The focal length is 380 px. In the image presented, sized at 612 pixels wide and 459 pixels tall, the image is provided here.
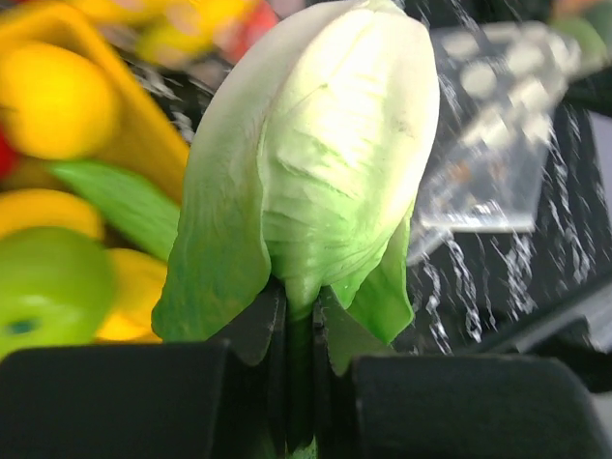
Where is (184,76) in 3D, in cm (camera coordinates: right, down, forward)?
(-11.7, -14.6, 36.1)

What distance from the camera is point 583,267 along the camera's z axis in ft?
2.081

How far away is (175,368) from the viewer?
3.3 centimetres

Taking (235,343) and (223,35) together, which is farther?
(223,35)

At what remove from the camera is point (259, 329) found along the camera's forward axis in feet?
0.284

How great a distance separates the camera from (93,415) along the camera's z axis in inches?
1.15

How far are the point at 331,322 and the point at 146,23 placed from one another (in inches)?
11.57

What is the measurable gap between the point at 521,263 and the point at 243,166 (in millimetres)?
561

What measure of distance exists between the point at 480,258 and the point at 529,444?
548mm

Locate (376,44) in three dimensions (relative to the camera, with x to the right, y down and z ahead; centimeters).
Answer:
(2.4, -6.4, 13.0)

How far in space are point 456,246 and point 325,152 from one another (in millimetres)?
436

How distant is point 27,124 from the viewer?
0.249m

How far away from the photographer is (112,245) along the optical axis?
307 millimetres

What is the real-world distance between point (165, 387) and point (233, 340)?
0.160ft

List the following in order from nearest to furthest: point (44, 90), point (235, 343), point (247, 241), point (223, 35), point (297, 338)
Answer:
point (235, 343) → point (297, 338) → point (247, 241) → point (44, 90) → point (223, 35)

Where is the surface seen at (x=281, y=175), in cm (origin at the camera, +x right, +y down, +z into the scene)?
(-0.8, -1.7, 12.2)

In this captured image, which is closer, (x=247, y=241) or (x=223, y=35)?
(x=247, y=241)

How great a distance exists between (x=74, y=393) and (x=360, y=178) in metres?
0.108

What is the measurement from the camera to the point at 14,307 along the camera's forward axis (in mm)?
195

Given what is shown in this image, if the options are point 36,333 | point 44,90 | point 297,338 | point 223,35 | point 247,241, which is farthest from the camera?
point 223,35

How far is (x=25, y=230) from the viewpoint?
0.726 ft

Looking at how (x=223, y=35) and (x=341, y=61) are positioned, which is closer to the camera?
(x=341, y=61)

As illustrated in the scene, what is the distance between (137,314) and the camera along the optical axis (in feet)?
0.865
